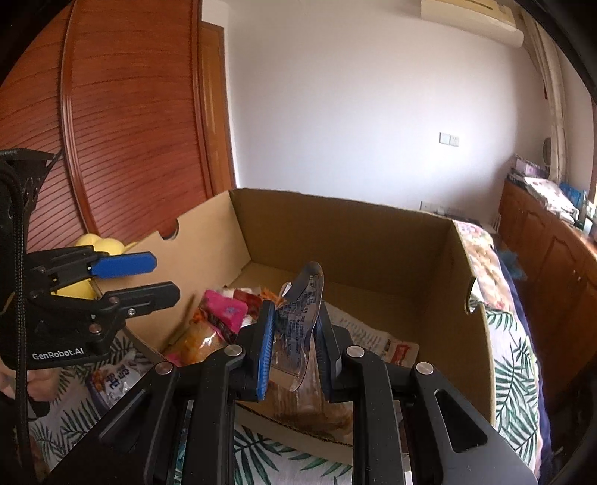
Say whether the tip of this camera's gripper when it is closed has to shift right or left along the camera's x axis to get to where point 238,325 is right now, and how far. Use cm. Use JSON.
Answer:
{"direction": "left", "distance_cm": 5.5}

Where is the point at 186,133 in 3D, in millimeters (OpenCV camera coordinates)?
(-517, -556, 936)

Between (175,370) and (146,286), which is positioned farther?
(146,286)

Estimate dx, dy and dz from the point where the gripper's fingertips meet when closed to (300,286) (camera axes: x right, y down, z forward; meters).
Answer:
(0.003, -0.016, -0.011)

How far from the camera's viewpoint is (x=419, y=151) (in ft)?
4.853

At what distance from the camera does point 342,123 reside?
1.610m

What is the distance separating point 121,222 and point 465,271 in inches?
39.46

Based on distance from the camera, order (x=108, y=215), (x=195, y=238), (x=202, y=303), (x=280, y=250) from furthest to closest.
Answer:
(x=108, y=215), (x=280, y=250), (x=195, y=238), (x=202, y=303)

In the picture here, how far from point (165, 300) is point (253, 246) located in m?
0.223

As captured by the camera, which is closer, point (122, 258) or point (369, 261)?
point (122, 258)

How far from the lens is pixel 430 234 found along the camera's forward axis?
22.5 cm

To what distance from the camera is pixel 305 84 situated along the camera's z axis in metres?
1.529

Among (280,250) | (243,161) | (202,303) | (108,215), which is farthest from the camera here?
(243,161)

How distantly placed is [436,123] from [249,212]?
5.777ft

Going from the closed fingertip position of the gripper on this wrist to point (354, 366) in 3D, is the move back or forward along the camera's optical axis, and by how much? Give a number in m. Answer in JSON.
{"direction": "back", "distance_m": 0.058}

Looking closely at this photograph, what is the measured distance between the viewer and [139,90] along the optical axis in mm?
615

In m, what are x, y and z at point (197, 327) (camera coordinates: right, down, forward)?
(-0.101, 0.085, 0.220)

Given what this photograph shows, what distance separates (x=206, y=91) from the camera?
37.52 inches

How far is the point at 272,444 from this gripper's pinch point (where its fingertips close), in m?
0.133

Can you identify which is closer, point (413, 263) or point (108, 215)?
point (413, 263)

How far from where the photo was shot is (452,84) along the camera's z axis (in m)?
1.070

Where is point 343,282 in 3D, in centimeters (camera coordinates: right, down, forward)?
(7.1, 5.0, 31.4)

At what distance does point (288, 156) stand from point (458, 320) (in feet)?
6.547

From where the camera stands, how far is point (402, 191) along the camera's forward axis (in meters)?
1.703

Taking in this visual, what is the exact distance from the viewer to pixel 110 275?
14.0 centimetres

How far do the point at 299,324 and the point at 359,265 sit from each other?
0.201m

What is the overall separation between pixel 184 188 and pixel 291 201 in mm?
934
